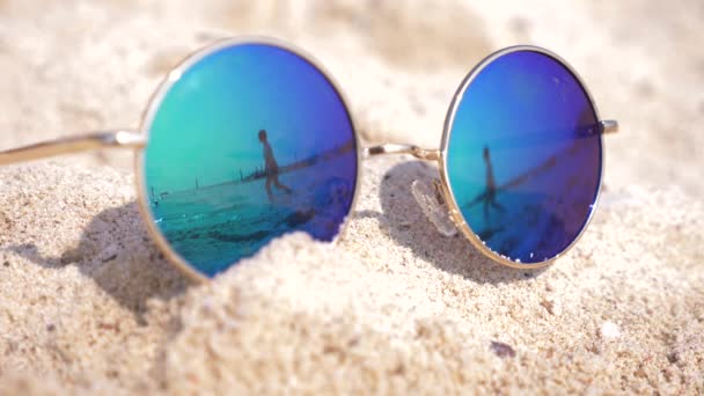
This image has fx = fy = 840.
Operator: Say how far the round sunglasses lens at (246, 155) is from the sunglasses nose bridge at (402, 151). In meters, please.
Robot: 0.037 meters.
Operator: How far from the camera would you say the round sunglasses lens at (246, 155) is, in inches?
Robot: 6.8 inches.
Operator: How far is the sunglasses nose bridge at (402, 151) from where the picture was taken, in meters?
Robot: 0.189 meters.
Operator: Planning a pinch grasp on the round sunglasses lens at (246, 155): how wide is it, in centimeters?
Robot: 4.8 centimeters.
